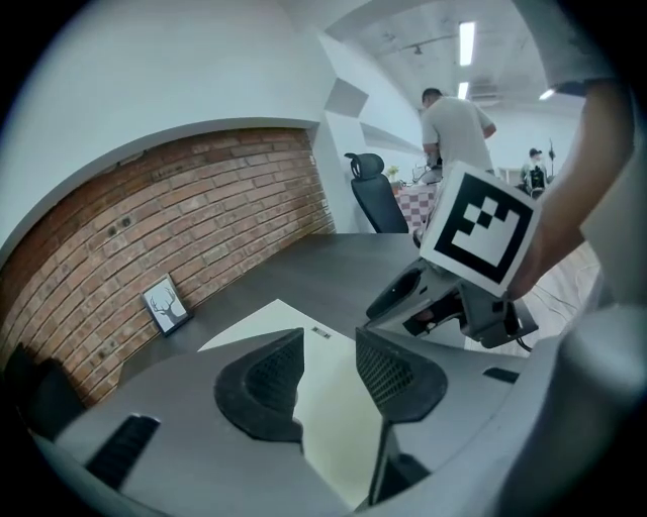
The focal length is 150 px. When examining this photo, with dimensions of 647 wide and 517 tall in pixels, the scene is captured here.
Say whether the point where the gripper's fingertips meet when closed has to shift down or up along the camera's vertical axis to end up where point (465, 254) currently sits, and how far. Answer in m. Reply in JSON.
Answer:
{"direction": "up", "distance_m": 0.055}

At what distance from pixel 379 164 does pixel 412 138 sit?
2.271 meters

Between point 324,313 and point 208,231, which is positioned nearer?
point 324,313

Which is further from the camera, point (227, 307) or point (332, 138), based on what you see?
point (332, 138)

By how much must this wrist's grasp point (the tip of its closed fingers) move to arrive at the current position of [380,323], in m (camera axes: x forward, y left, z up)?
(0.033, -0.047, -0.015)

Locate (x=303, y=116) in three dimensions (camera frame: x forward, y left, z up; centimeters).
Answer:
(65.3, 12.5, 77.0)

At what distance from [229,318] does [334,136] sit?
3.377 ft

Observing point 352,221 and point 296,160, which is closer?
point 296,160

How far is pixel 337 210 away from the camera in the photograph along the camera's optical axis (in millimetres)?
1031

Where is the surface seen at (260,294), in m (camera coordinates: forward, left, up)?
(0.475, 0.221, -0.125)

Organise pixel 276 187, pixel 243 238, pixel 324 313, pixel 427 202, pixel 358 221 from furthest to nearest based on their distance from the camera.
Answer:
1. pixel 427 202
2. pixel 358 221
3. pixel 276 187
4. pixel 243 238
5. pixel 324 313

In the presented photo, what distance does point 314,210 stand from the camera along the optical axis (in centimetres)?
97.0

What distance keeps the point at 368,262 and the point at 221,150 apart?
0.785m

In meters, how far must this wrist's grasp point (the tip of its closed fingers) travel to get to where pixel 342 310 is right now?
0.217

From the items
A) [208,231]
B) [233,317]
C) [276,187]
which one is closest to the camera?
[233,317]

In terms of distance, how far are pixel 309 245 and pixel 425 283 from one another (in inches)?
25.58

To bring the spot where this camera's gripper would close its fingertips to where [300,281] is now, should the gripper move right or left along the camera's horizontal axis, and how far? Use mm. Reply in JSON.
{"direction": "left", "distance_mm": 90}

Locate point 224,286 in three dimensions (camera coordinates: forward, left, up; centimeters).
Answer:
(60.9, 46.1, -13.4)

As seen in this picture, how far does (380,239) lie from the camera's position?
573 millimetres

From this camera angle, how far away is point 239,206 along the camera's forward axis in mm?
630

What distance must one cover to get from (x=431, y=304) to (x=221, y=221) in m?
0.748

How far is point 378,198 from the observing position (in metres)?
0.776

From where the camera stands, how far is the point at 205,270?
54.8 cm

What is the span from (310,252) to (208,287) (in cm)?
47.9

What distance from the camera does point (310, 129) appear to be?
809 millimetres

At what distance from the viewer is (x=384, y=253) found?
47.0cm

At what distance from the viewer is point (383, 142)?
1.637m
